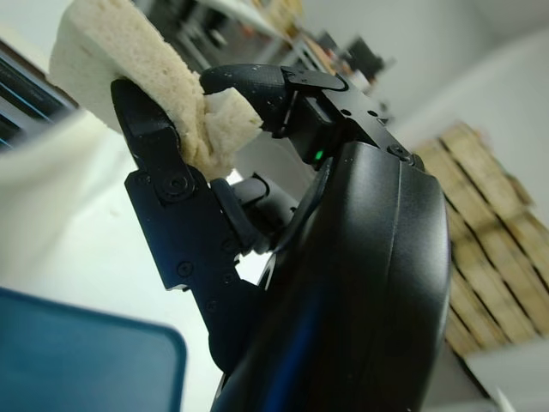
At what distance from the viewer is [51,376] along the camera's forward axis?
222mm

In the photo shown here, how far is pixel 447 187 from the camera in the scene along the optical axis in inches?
105.47

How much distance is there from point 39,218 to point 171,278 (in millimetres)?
298

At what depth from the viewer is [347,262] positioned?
0.182 feet

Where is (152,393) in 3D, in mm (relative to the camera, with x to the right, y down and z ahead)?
(-123, 203, 273)

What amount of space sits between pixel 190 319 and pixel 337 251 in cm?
34.4

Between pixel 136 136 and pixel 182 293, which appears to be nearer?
pixel 136 136

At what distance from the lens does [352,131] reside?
3.88 inches

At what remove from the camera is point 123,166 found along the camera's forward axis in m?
0.385

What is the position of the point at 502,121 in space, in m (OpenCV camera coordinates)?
(2.393, -0.830, 2.584)

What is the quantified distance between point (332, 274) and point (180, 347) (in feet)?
1.087

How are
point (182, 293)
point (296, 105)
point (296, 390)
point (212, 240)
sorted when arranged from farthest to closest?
point (182, 293) → point (296, 105) → point (212, 240) → point (296, 390)

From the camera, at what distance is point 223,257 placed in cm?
7.1

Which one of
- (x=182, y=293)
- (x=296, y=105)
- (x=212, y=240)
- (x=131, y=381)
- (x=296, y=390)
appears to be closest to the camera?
(x=296, y=390)

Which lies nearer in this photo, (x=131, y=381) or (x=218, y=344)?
(x=218, y=344)

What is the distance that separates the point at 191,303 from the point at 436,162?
10.021ft

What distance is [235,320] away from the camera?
66 mm

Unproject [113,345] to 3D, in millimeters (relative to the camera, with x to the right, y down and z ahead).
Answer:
(-161, 150, 269)

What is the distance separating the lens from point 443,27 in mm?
2981

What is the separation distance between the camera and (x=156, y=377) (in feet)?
0.931

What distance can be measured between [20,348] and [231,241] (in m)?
0.274

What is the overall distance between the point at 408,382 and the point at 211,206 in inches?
2.40
